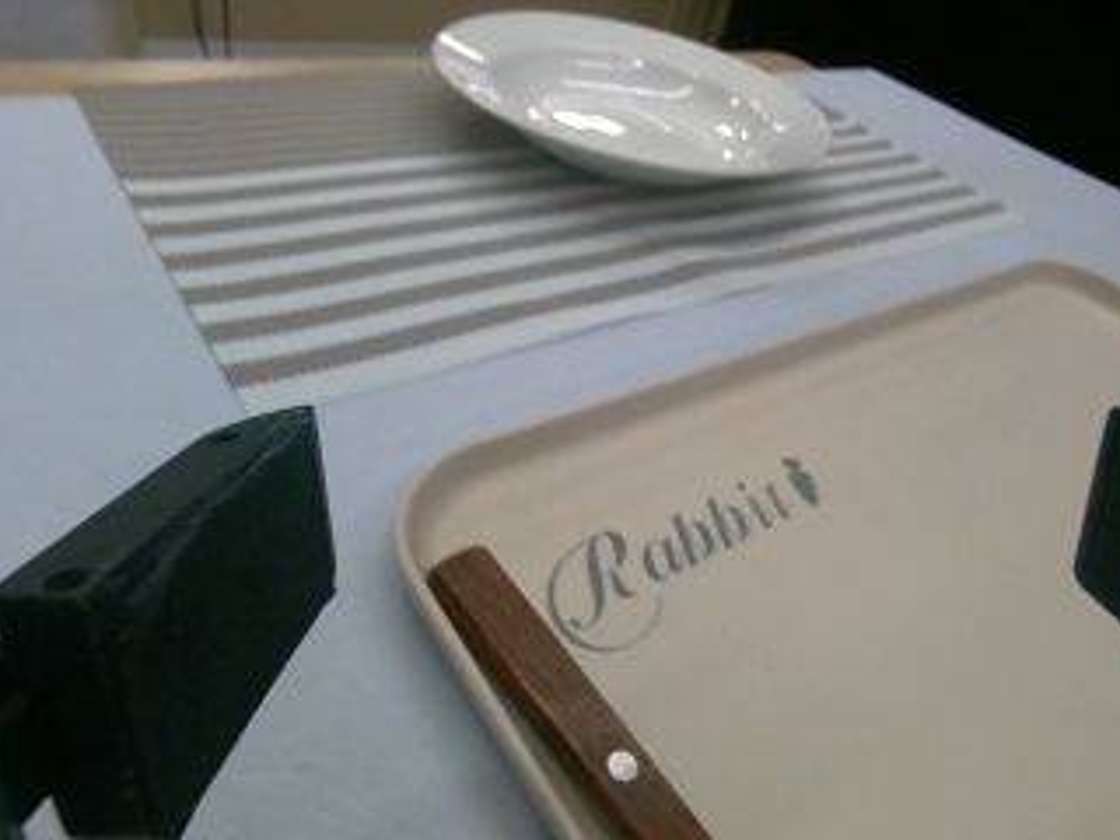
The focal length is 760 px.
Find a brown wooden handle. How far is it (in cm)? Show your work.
Pixel: (558, 691)
Edge pixels: (536, 730), (594, 685)
Apparent span = sqrt((594 - 536)^2 + (730 - 685)^2) = 73 px
True span ≈ 1.5 cm
Distance = focal length * true span / apparent span = 760 * 1.5 / 73 = 15.6 cm
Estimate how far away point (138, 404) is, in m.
0.213
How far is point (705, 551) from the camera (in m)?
0.211
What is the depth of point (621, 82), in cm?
46.0
